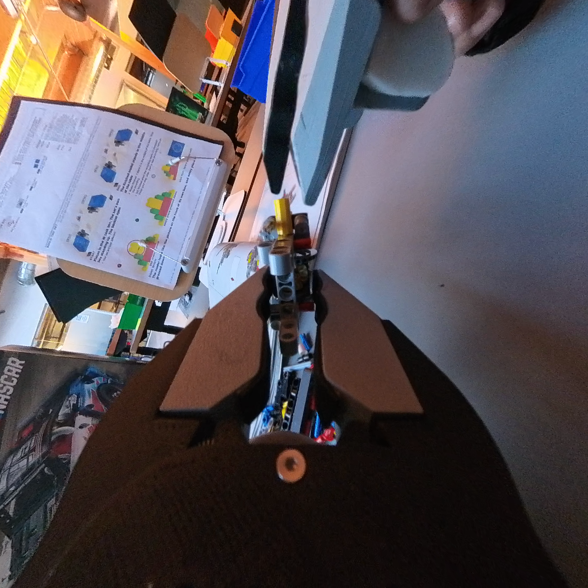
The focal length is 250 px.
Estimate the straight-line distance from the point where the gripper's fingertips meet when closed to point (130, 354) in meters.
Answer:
1.924

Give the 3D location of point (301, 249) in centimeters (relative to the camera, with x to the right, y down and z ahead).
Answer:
(0.4, -2.2, 12.2)

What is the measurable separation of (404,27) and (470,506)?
144mm

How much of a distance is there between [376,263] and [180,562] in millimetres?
172

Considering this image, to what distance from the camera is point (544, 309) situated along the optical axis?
10.0 cm

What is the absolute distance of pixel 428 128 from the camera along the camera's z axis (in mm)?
174

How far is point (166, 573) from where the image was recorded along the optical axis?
0.124ft

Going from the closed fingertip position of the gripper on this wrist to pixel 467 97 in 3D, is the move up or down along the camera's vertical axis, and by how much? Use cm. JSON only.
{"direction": "up", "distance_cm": 10.9}

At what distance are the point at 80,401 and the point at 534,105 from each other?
0.576 m

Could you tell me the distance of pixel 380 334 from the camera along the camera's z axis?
0.088 meters

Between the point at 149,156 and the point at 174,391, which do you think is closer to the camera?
the point at 174,391

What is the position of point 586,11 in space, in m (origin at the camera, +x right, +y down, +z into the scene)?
(0.138, -0.134, 0.117)

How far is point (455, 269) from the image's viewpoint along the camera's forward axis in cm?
13.2

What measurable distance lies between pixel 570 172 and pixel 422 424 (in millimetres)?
128

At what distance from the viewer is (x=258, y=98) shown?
385 millimetres

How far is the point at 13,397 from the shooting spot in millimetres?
337

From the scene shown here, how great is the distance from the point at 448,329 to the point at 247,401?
109 mm

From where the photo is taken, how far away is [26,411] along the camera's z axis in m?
0.343

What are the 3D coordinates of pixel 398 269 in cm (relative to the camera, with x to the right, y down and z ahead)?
(6.9, -1.6, 16.1)

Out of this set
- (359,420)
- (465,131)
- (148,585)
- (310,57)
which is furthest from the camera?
(465,131)

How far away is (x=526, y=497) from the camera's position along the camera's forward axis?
0.293ft

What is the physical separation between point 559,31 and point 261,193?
0.373 meters

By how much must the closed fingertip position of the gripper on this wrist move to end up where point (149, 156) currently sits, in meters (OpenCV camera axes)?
(-0.264, -0.237, 0.299)

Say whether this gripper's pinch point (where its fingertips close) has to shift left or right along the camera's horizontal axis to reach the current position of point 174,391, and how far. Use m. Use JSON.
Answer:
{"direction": "left", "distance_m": 0.033}

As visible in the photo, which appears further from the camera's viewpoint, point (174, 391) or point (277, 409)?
point (277, 409)

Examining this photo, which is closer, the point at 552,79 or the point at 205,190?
the point at 552,79

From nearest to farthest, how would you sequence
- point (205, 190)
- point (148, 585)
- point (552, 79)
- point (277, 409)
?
point (148, 585)
point (552, 79)
point (277, 409)
point (205, 190)
